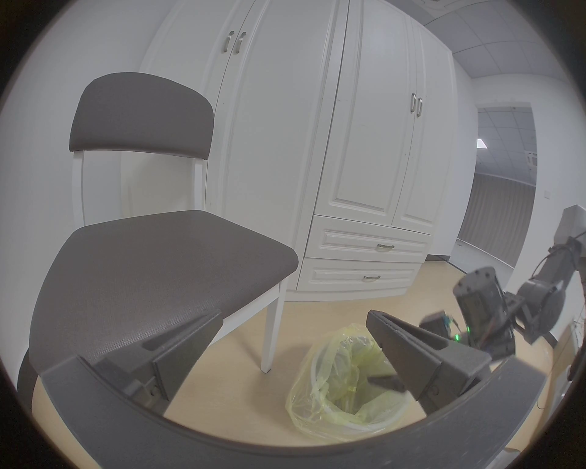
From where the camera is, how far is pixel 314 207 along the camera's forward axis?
0.585m

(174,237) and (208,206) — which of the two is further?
(208,206)

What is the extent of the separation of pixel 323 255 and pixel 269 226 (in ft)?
0.867

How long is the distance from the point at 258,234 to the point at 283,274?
0.129 meters

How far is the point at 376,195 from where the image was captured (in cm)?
60.8

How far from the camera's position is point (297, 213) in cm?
58.2

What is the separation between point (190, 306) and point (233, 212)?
0.462 meters

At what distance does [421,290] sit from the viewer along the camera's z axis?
0.977 meters

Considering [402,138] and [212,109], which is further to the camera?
[402,138]

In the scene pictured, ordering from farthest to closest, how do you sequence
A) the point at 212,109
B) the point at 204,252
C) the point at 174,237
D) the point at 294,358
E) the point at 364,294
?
the point at 364,294, the point at 294,358, the point at 212,109, the point at 174,237, the point at 204,252

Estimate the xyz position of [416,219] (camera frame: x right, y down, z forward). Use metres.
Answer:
(0.649, -0.080, 0.691)

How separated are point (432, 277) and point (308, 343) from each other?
4.873 feet

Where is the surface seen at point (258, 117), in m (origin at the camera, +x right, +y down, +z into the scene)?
(-0.109, -0.387, 0.439)

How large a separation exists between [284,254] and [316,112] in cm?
50.4

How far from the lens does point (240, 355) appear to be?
17.23 inches

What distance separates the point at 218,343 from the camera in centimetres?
46.1

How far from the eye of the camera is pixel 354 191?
587mm

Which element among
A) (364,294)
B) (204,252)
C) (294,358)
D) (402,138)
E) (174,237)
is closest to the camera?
(204,252)

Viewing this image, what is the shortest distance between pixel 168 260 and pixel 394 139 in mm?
813

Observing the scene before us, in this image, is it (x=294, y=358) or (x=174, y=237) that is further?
(x=294, y=358)

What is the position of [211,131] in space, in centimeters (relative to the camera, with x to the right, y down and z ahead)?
(-23.9, -30.8, 38.8)

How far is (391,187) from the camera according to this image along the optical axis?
606mm

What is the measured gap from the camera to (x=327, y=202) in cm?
58.4
